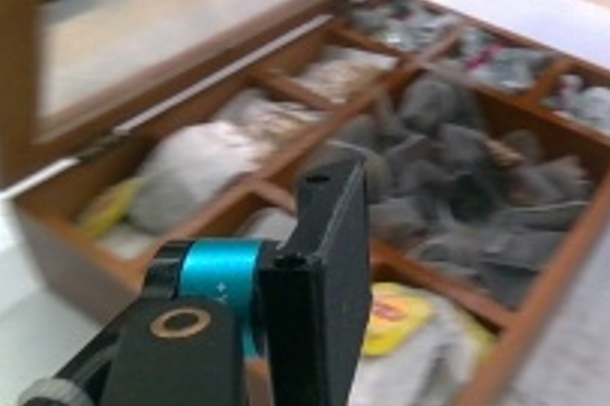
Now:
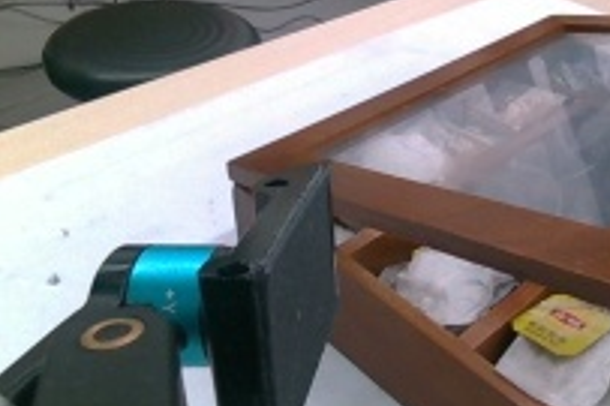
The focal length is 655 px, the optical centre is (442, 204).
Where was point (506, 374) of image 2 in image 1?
hidden
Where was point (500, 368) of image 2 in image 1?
hidden
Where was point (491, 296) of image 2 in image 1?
hidden
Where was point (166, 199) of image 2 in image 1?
out of view
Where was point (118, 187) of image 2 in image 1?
out of view
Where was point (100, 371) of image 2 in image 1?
on the gripper
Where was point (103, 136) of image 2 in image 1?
out of view
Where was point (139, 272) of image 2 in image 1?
on the gripper
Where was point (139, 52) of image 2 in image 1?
out of view
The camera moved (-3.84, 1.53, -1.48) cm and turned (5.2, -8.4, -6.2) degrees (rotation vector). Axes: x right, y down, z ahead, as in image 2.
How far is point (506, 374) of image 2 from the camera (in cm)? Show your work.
In image 1: hidden, so can't triangulate
Depth: about 21.8 cm
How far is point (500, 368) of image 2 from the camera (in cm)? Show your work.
In image 1: hidden, so can't triangulate
Depth: about 22.0 cm
